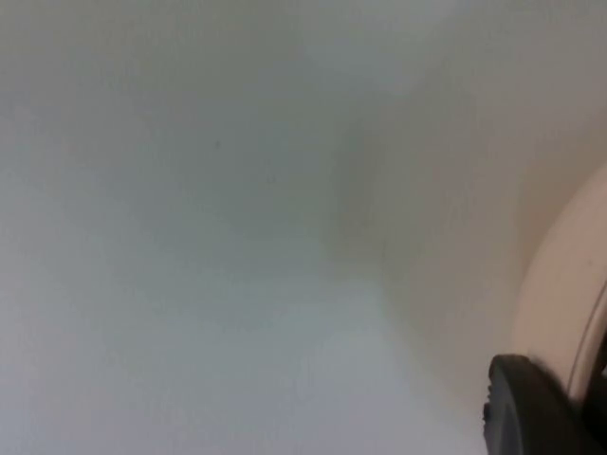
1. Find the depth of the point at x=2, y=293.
It's roughly 148 millimetres from the lens.
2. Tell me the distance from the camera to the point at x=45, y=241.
About 146 millimetres.
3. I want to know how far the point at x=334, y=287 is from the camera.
I'd estimate 158 millimetres.
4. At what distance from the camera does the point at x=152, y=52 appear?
Its depth is about 137 millimetres.
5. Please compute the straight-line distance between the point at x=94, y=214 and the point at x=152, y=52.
Around 42 millimetres.
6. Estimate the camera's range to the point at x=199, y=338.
Close to 158 millimetres.
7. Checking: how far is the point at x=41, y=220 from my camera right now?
The depth is 144 millimetres.
